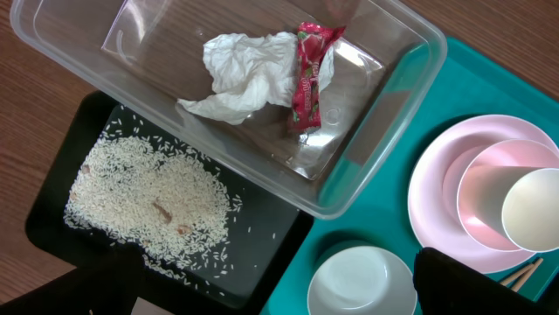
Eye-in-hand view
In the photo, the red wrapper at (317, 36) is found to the right of the gripper.
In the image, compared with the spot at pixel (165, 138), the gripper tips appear lower.
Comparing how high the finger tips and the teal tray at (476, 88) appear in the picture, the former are lower.
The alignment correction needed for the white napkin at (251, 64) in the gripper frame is 3.0cm left and 3.2cm up.
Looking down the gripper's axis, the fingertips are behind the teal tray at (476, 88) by 26.0cm.
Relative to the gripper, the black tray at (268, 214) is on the left.
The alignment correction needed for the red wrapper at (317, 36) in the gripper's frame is 3.8cm right and 5.7cm up.
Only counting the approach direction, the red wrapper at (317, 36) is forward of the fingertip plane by 25.0cm.
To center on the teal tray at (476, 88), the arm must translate right.
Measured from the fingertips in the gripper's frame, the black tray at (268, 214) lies 1.5cm left, 13.9cm down and 20.7cm forward.
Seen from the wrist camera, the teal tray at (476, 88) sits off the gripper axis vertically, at 0.1cm up.
